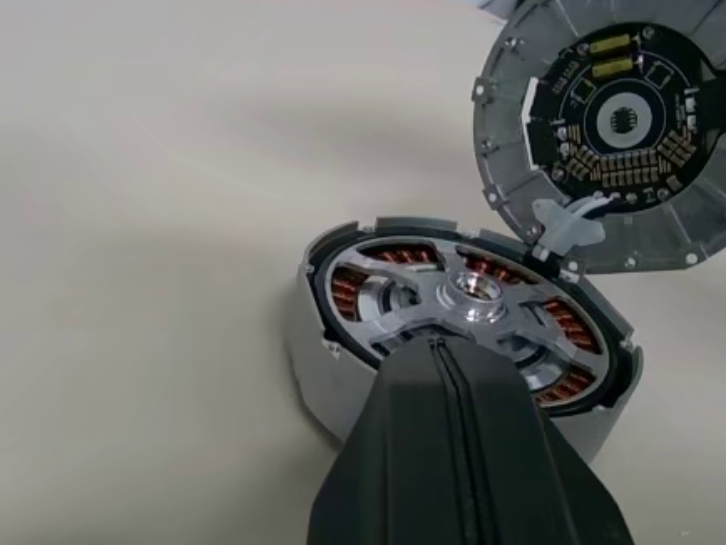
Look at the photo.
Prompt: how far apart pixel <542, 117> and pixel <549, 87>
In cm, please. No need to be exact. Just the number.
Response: 1

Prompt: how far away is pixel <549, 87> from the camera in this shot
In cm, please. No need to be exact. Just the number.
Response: 19

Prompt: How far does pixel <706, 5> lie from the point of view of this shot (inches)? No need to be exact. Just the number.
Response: 6

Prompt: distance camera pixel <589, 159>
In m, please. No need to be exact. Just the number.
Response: 0.19

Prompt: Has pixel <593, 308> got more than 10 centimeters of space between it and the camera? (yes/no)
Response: Yes.

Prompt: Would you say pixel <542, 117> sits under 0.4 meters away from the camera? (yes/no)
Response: Yes.

